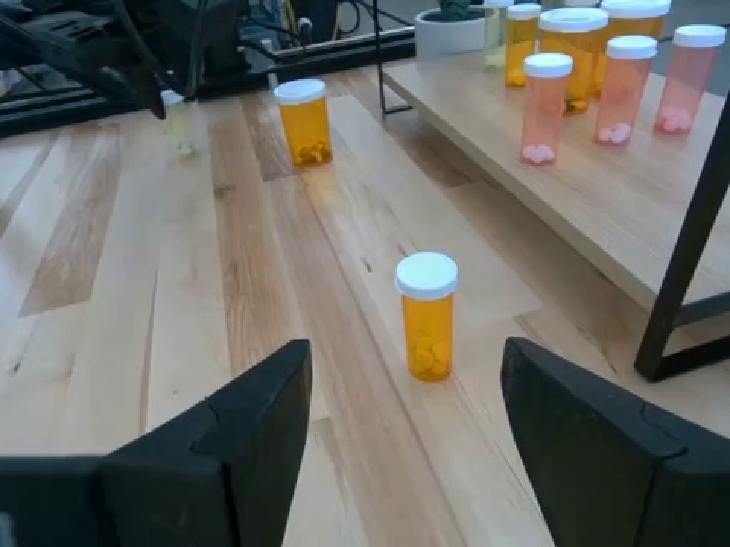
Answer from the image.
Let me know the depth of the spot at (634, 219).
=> 256 mm.
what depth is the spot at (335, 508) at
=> Its depth is about 199 mm.
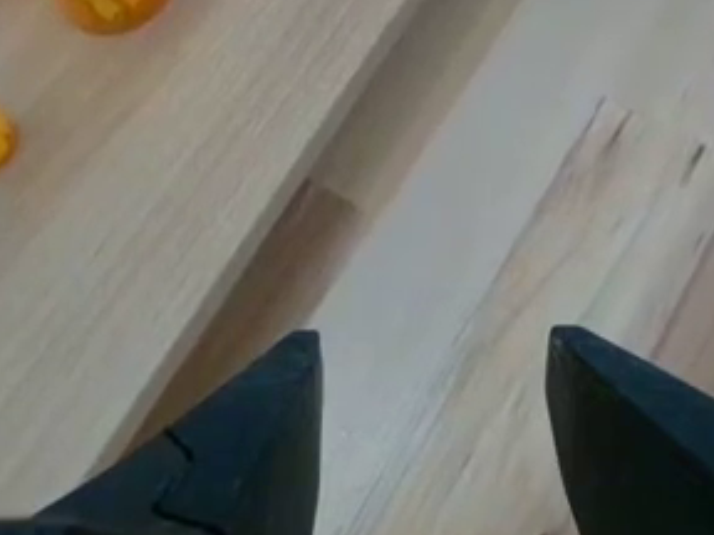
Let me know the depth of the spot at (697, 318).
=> 256 mm.
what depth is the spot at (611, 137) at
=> Its depth is about 278 mm.
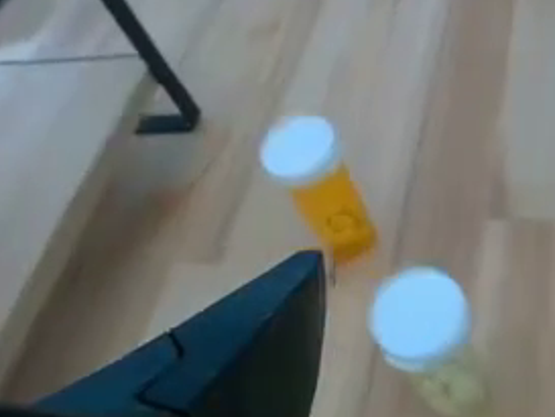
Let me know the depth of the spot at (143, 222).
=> 324 mm.
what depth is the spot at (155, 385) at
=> Its depth is about 68 mm.
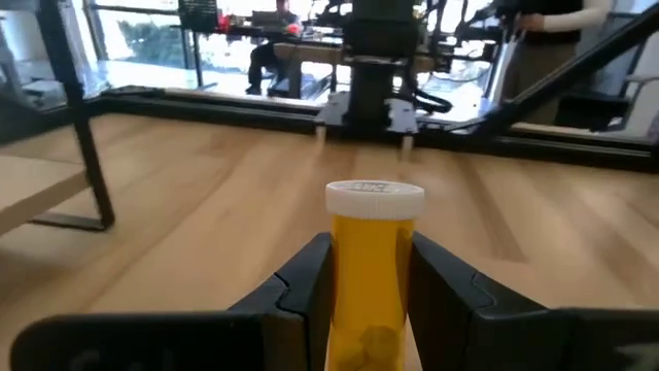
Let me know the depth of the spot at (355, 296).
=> 85 mm.
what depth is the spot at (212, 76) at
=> Its depth is about 3398 mm.
